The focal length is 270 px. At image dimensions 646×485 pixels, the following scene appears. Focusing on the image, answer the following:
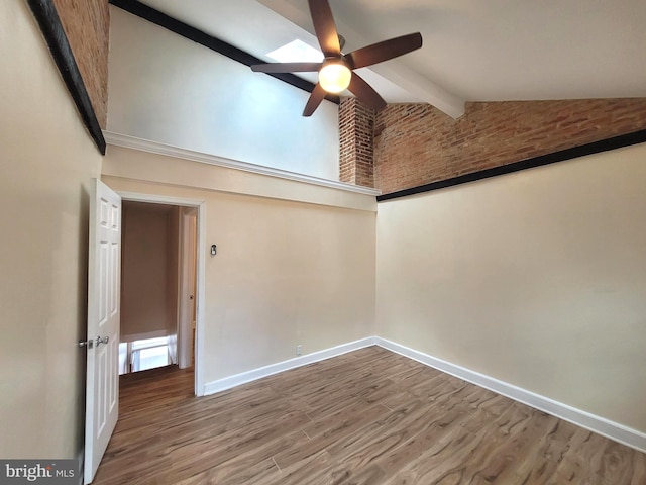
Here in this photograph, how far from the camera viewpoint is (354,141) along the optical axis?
15.4 ft

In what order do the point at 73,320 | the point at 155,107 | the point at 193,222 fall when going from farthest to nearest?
the point at 193,222
the point at 155,107
the point at 73,320

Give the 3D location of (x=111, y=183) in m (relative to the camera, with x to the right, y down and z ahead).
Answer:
(-2.06, -0.57, 2.59)

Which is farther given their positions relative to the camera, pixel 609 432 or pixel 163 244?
pixel 163 244

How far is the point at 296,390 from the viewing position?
3133 mm

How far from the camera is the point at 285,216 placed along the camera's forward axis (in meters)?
3.65

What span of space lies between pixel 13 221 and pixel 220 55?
3626mm

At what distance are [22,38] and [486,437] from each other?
12.8 feet

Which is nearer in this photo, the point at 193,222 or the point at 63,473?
the point at 63,473

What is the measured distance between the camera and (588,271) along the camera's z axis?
8.27 feet

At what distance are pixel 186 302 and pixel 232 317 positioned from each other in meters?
1.17

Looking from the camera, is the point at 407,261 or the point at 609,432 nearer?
the point at 609,432

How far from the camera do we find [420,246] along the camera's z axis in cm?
400

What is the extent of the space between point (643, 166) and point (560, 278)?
44.8 inches

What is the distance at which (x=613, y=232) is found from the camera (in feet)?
7.83

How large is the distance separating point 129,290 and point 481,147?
6.82 metres

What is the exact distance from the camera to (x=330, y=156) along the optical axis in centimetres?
476

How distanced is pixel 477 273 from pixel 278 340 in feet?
8.89

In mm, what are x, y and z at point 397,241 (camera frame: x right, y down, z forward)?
(1211, -8, 4348)

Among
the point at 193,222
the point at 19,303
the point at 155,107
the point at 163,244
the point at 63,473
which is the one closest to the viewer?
the point at 19,303

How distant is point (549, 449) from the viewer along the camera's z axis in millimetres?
2240

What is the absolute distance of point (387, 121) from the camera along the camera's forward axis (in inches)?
184

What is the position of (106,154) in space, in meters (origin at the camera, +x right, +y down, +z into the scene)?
(-2.05, -0.84, 2.53)
